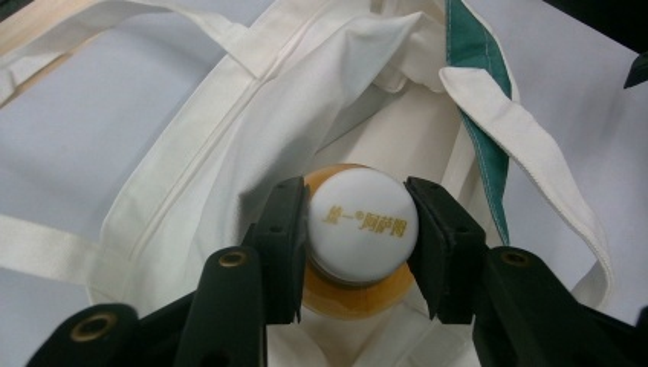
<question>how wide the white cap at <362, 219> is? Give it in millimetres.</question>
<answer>About 30 millimetres.</answer>
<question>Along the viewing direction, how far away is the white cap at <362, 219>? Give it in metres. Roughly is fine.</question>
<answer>About 0.09 metres from the camera.</answer>
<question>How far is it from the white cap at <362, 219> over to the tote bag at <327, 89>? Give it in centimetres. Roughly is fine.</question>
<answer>Straight line: 12 centimetres.</answer>
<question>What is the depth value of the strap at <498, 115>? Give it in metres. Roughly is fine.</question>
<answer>It's roughly 0.18 metres from the lens.</answer>
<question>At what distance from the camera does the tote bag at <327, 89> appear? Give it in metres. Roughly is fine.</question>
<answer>Depth: 0.19 metres.</answer>
